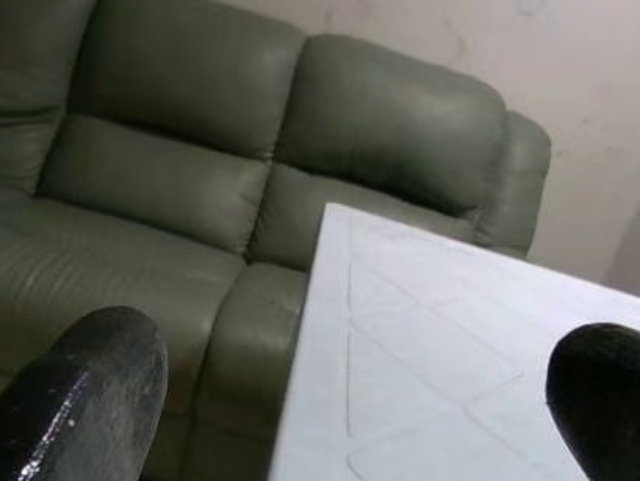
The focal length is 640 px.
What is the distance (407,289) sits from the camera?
0.585 m

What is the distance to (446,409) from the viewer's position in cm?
37.0

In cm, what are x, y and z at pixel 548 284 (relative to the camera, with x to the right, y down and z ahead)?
(27.4, 5.3, 76.3)

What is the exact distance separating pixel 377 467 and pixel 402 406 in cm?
7.1

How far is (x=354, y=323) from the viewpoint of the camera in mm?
462

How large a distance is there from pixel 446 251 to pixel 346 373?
0.414 m

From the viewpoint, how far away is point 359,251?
65.4 centimetres

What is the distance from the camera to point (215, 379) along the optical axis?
40.86 inches

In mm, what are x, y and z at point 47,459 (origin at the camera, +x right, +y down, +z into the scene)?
(-27, 22, 61)

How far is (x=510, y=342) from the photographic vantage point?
524 millimetres

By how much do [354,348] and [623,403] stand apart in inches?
13.30

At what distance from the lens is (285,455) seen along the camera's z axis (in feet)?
0.911

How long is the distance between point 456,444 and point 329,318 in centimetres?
14.7

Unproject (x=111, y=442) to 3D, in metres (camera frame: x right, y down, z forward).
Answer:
(-0.026, 0.025, 0.077)

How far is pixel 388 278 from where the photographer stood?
60.2 cm

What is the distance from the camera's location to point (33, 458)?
61 millimetres
